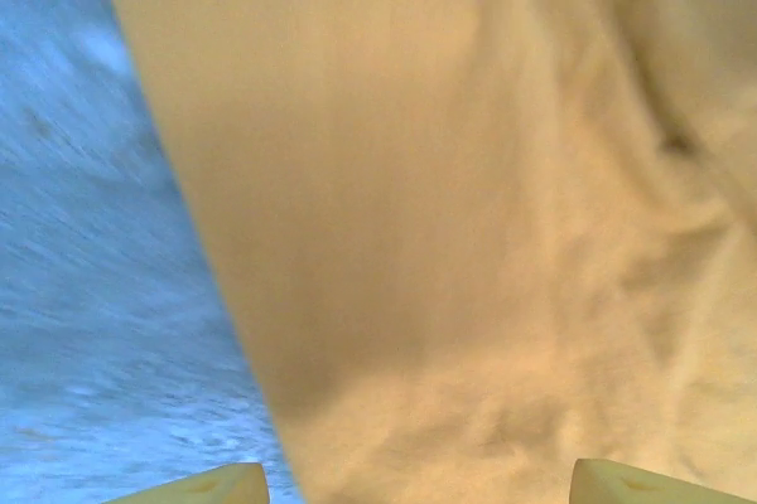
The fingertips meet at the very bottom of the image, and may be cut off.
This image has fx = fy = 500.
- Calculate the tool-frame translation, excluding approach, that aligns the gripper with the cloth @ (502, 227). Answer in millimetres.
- right 28 mm; up 25 mm
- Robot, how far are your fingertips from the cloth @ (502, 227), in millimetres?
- 94 mm
